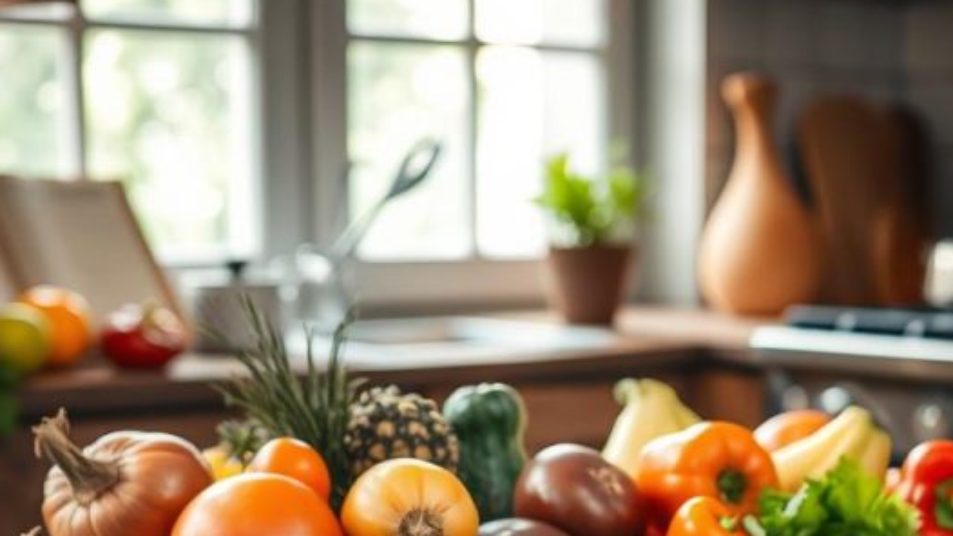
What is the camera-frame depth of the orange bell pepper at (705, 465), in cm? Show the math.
Edge pixels: (632, 474), (777, 474)
True size across the view ≈ 12.0 cm
Size in the image = 777 - 632 = 145 px
Focal length ≈ 1810 px
Depth = focal length * true size / size in the image = 1810 * 12.0 / 145 = 149.8 cm
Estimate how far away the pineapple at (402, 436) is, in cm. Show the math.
Edge pixels: (344, 440), (458, 440)
True size across the view ≈ 9.1 cm
Size in the image = 458 - 344 = 114 px
Depth = focal length * true size / size in the image = 1810 * 9.1 / 114 = 144.5 cm
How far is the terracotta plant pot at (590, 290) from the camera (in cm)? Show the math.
Edge pixels: (546, 257), (633, 257)
True size across the view ≈ 16.8 cm
Size in the image = 633 - 546 = 87 px
Depth = focal length * true size / size in the image = 1810 * 16.8 / 87 = 349.5 cm
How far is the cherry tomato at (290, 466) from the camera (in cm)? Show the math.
Edge pixels: (248, 462), (331, 493)
True size across the view ≈ 6.7 cm
Size in the image = sqrt((331 - 248)^2 + (493 - 462)^2) = 89 px
Depth = focal length * true size / size in the image = 1810 * 6.7 / 89 = 136.3 cm
